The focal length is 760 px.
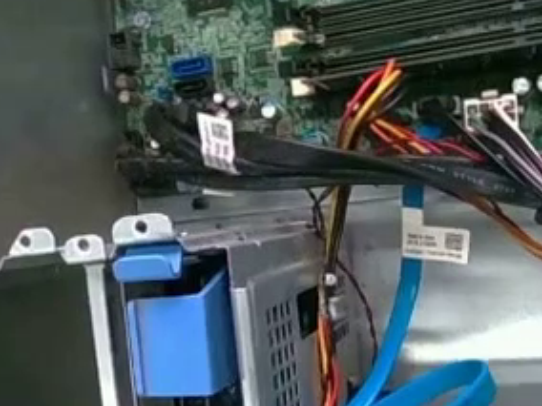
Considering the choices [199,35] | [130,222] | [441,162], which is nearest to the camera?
[130,222]

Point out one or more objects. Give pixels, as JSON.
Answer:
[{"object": "blue wire", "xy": [405, 401]}]

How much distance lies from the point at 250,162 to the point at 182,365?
8.7cm

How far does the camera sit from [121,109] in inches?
13.62

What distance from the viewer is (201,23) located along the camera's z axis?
1.109 ft

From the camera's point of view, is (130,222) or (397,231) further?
(397,231)

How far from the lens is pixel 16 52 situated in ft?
0.883

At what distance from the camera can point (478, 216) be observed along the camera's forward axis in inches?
12.62

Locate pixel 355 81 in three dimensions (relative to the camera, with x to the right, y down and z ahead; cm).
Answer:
(3.2, -4.5, 29.5)

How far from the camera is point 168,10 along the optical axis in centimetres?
34.2

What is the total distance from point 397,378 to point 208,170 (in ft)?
0.433

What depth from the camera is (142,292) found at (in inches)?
7.77

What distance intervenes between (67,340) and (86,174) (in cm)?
6.9

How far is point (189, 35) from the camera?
33.9 cm

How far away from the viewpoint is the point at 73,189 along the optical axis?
0.974ft

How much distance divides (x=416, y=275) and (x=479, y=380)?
0.289ft

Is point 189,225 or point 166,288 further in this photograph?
point 189,225

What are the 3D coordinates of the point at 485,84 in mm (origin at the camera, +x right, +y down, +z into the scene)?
(81, -44, 297)
